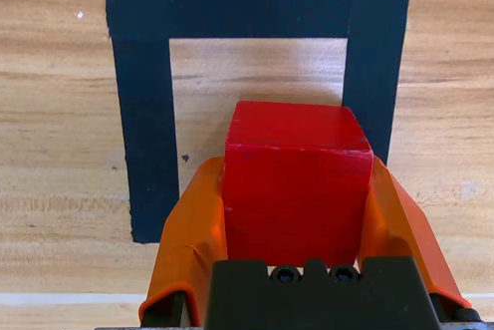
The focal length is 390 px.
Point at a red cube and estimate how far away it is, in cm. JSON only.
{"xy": [299, 159], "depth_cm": 10.4}
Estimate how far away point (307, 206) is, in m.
0.11
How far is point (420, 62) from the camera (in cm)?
14.0
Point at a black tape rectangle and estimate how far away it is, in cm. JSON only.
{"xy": [228, 8], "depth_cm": 13.3}
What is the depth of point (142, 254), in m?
0.17
